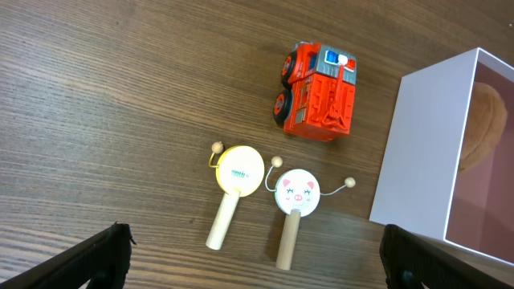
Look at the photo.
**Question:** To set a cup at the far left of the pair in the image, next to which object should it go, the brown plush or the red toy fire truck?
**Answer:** the red toy fire truck

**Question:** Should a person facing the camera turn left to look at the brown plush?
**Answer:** yes

